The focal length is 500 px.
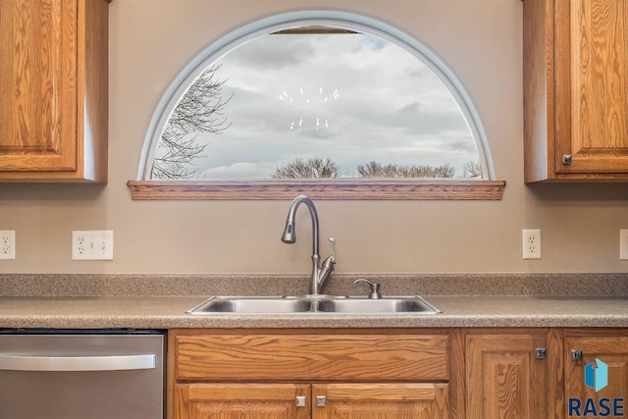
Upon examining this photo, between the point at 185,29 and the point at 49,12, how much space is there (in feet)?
1.73

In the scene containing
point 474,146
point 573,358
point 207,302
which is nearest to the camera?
point 573,358

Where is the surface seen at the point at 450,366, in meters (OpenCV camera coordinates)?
(0.43, 0.49, 1.56)

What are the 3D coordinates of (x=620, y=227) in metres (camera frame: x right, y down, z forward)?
(1.29, 0.07, 2.10)

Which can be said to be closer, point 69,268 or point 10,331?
point 10,331

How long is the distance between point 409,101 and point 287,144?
1.90 feet

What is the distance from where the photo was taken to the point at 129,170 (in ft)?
6.95

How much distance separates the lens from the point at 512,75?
211 centimetres

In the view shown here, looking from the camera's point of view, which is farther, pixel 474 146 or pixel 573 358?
pixel 474 146

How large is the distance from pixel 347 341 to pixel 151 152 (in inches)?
48.3

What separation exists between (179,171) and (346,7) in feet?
3.35

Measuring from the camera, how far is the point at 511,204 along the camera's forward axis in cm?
210

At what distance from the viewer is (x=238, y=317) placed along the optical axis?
1.57 meters

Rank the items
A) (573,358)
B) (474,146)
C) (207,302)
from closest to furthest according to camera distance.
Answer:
(573,358) < (207,302) < (474,146)

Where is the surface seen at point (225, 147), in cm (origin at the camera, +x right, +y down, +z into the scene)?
(-40, -28, 223)

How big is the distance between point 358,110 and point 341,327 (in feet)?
3.45

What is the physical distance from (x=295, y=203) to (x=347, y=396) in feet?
2.48

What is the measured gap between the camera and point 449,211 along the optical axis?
2.11 m

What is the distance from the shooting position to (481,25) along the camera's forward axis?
2127 millimetres

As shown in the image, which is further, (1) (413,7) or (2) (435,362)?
(1) (413,7)

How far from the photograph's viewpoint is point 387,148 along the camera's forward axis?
2.21m

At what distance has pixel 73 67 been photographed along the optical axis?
182 cm

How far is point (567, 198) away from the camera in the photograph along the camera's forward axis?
82.8 inches
